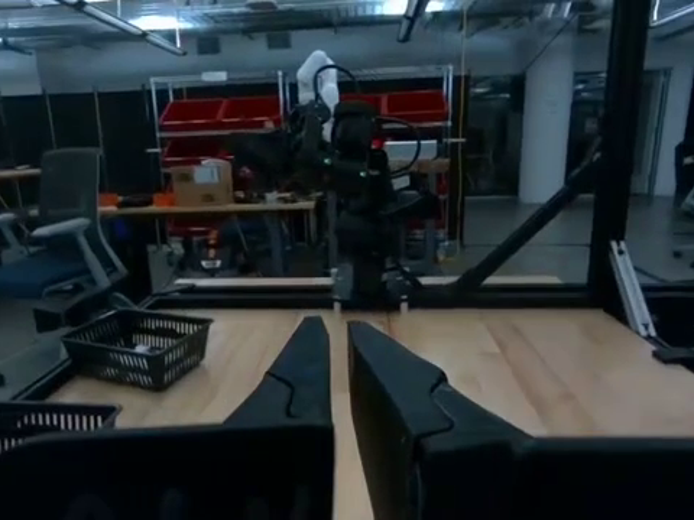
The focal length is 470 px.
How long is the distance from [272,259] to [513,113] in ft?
10.240

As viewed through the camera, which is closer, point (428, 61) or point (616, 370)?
point (616, 370)

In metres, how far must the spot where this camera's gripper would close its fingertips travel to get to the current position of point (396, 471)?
0.040

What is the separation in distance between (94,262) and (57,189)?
0.463m

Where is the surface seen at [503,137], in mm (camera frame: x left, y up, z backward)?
(-1594, 1250, -4894)

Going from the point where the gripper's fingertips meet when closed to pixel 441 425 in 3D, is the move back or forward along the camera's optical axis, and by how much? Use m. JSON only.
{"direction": "back", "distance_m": 0.047}

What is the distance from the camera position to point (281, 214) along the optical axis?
10.448ft

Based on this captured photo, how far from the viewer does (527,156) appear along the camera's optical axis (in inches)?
192.92

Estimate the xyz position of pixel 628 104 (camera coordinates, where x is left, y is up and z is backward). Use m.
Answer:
(-0.400, 0.222, -0.691)

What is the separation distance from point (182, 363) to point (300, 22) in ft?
16.019

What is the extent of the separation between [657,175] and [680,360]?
5.218 meters

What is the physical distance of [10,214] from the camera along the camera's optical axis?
2.429 m

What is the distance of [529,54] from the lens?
4772 mm

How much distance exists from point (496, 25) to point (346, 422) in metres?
5.204

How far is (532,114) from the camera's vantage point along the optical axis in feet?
15.866

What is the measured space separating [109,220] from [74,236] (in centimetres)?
95.8

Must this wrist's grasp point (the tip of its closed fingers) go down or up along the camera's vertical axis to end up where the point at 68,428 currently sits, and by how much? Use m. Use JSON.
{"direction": "down", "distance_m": 0.126}

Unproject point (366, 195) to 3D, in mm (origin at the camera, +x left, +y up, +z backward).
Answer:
(-27, 95, -694)

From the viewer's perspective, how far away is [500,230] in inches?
175.52

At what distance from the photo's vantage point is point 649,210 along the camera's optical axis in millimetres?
5249

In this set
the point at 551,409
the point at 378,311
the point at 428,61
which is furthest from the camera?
the point at 428,61

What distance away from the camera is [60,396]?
1.645 feet

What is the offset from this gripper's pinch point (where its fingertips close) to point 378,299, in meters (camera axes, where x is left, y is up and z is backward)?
(-0.045, -0.044, -0.650)

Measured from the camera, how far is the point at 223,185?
9.025ft

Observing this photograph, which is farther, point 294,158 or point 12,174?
point 12,174

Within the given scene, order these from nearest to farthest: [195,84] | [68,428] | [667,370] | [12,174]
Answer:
[68,428]
[667,370]
[12,174]
[195,84]

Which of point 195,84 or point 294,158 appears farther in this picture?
point 195,84
